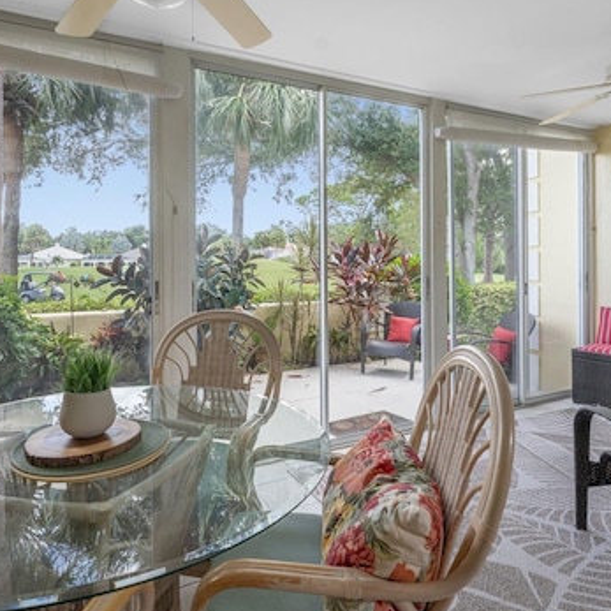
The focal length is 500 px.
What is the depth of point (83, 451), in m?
1.287
